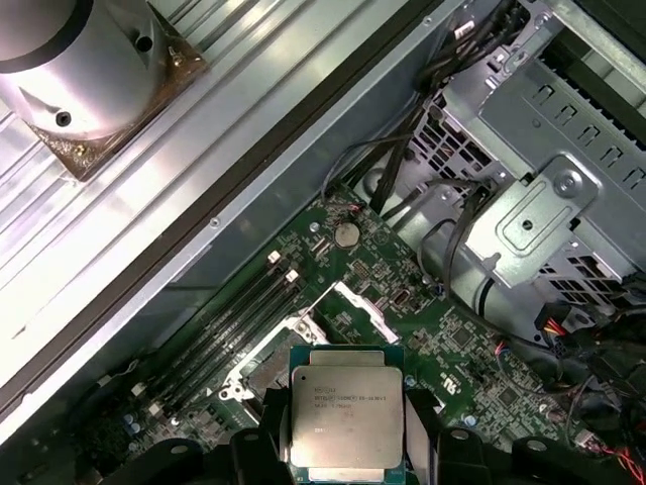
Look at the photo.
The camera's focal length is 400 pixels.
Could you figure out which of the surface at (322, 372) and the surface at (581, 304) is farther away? The surface at (581, 304).
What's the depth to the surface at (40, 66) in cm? 27.2 cm.
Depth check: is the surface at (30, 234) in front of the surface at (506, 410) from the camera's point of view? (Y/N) N.
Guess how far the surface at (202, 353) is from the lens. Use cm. 32.2 cm.
